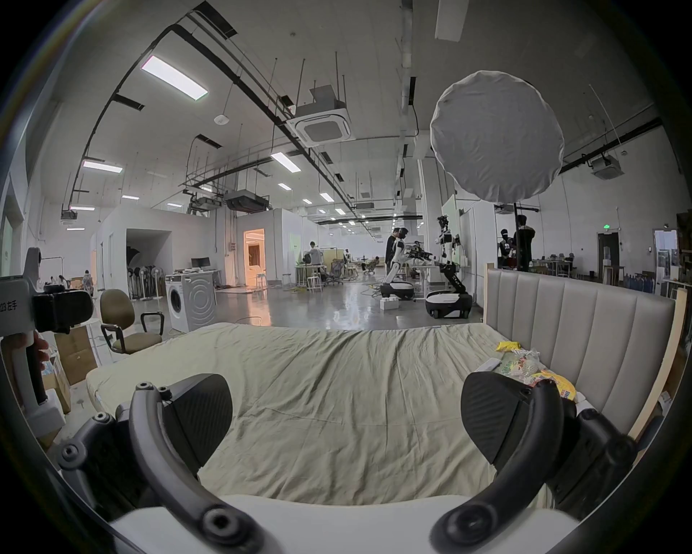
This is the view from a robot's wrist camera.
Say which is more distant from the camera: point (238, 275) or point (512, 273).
point (238, 275)

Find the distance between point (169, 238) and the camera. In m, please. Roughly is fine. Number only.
5.3

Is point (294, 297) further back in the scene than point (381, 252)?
no

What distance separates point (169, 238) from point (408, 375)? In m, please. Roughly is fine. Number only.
8.0

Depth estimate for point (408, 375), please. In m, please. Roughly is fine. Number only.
0.7

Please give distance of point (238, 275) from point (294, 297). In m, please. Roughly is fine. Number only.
3.5

